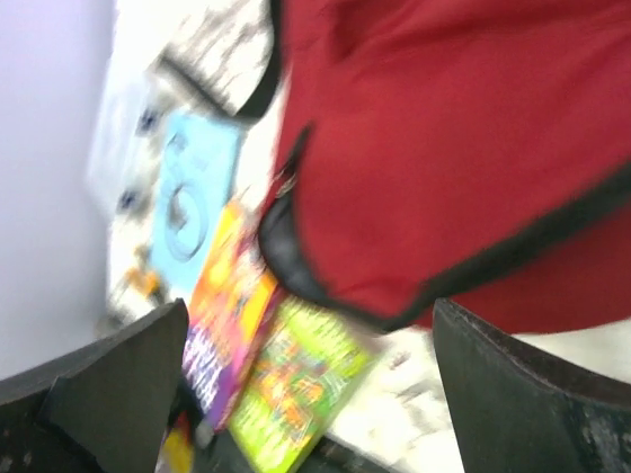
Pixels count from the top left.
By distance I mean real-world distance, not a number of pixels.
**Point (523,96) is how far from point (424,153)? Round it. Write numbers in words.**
Six centimetres

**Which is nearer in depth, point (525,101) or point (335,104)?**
Point (525,101)

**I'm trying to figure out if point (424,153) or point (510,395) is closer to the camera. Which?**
Point (510,395)

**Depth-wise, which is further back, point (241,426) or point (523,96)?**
Point (241,426)

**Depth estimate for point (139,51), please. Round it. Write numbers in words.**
Sixty-six centimetres

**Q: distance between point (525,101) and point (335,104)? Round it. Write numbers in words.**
Fourteen centimetres

